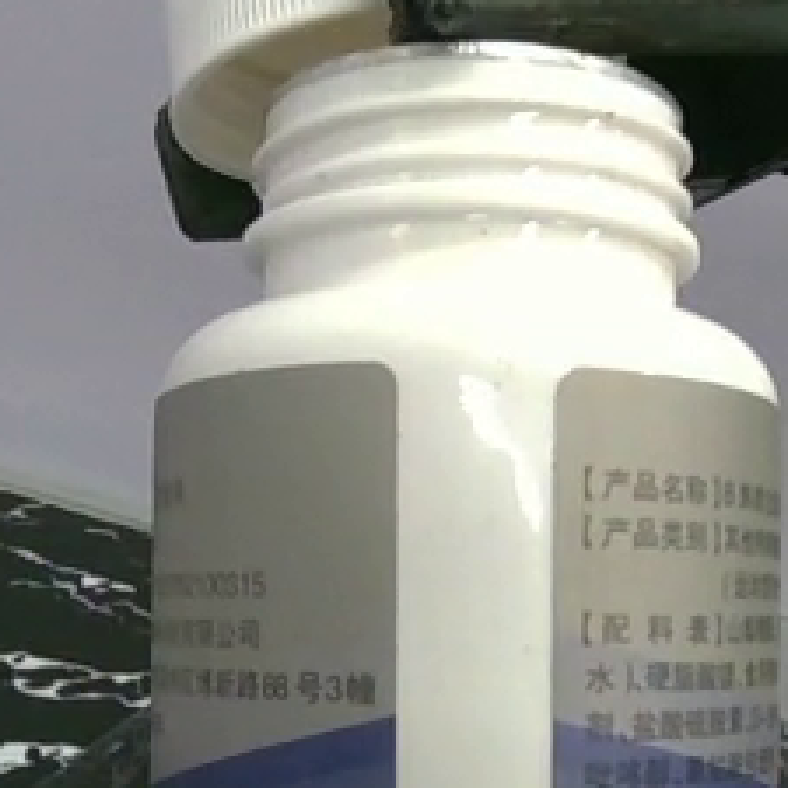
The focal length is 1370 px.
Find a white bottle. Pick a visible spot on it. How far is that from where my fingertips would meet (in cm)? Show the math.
Where the fingertips would meet: at (460, 722), depth ≈ 14.9 cm
White bottle: at (467, 506), depth ≈ 9.0 cm
Ahead = object depth − fingertip depth = 9.0 − 14.9 = -5.9 cm
Right of the fingertips ≈ 0.1 cm
Down from the fingertips ≈ -2.2 cm
Distance = √(ahead² + right² + down²) = √((-5.9)² + 0.1² + (-2.2)²) = 6.3 cm
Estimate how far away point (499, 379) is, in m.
0.09
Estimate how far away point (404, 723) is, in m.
0.09
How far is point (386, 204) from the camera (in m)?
0.10
